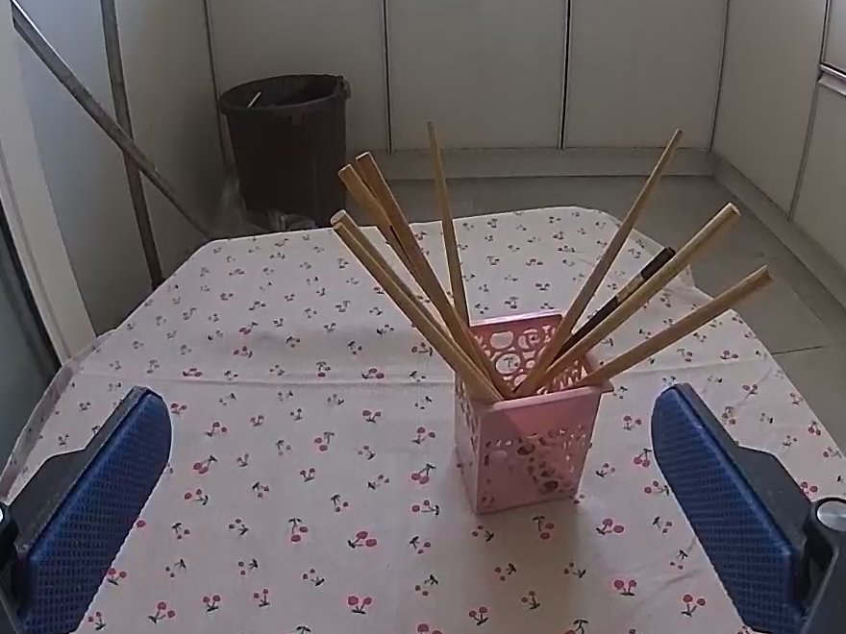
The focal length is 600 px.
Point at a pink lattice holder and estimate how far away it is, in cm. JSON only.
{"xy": [519, 449], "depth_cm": 31.3}
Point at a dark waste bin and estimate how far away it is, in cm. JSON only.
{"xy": [289, 119], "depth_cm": 103.7}
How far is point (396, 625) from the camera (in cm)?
27.2
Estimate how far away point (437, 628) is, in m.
0.270
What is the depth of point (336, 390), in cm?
44.6
